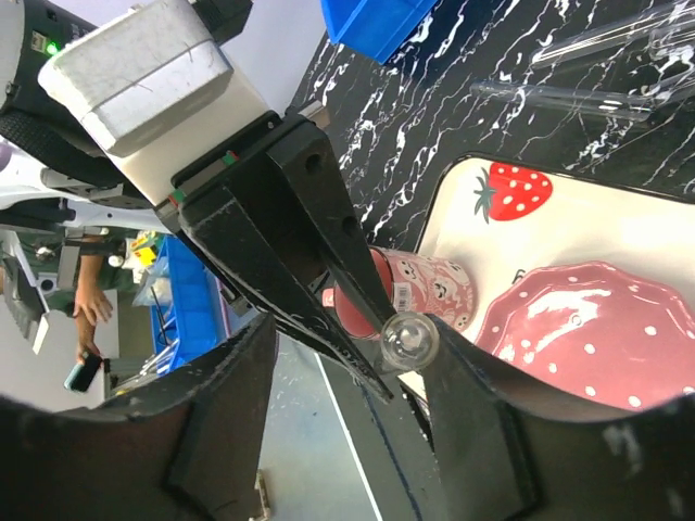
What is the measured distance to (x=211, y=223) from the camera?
152mm

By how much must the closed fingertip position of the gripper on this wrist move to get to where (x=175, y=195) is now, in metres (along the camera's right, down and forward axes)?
(-0.065, -0.046, 0.011)

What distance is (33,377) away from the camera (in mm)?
1985

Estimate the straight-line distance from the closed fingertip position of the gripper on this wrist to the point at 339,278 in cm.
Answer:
5.6

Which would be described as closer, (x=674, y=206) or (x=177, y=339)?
(x=674, y=206)

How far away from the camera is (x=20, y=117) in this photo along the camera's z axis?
0.560 feet

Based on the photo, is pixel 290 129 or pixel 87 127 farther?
pixel 290 129

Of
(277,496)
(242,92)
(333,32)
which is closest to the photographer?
(242,92)

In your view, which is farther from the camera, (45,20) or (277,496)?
(277,496)

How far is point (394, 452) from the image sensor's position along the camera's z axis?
1.642 ft

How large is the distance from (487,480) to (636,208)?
0.320m

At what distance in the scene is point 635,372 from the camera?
1.000 ft

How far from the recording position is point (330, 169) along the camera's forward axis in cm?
16.7

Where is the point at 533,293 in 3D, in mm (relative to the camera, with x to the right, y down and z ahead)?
(158, 25, 369)

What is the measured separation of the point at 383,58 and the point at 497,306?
386 mm

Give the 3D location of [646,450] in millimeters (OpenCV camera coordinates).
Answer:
(27, 17, 39)

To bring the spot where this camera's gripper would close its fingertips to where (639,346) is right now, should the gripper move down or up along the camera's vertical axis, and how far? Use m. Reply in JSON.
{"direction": "down", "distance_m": 0.040}

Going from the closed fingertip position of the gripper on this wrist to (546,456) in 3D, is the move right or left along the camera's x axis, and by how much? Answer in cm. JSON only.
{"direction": "right", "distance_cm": 2.6}

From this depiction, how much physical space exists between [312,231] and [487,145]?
0.323 metres

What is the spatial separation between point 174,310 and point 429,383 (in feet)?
3.428

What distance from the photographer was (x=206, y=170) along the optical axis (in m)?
0.161

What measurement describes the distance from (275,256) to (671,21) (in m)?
0.363

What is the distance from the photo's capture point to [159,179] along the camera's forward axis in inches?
6.21

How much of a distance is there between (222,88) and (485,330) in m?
0.334

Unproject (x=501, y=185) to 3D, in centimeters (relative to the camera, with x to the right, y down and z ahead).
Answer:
(14.8, -7.9, 42.1)

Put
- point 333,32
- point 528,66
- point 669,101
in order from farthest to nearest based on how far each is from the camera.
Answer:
point 333,32 > point 528,66 > point 669,101

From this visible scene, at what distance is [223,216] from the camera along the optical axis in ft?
0.501
